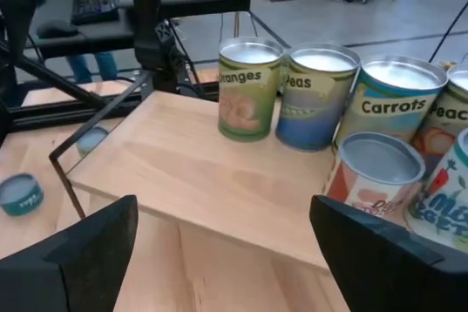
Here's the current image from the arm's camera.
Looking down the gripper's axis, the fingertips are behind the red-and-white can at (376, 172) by 10.7 cm.
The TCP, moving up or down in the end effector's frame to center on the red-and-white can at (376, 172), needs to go 3.4 cm down.
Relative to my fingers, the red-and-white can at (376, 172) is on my right.
